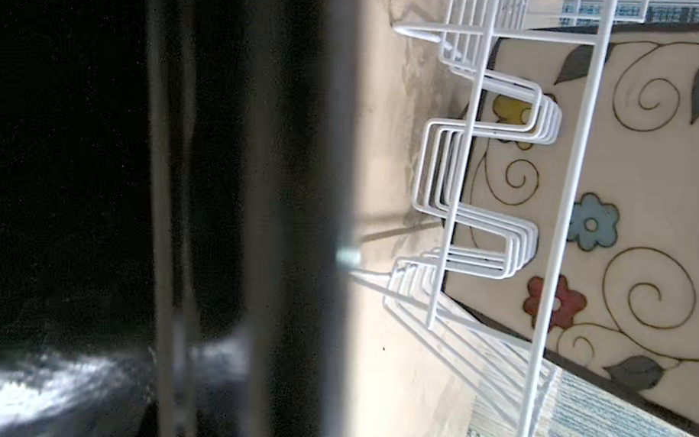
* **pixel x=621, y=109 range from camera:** 382mm.
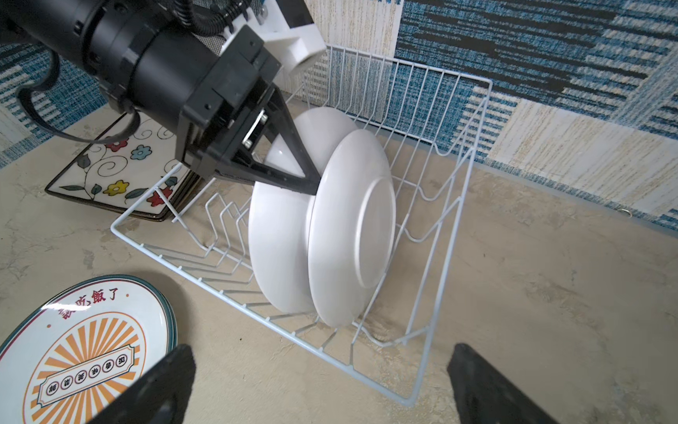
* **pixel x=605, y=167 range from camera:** 442mm.
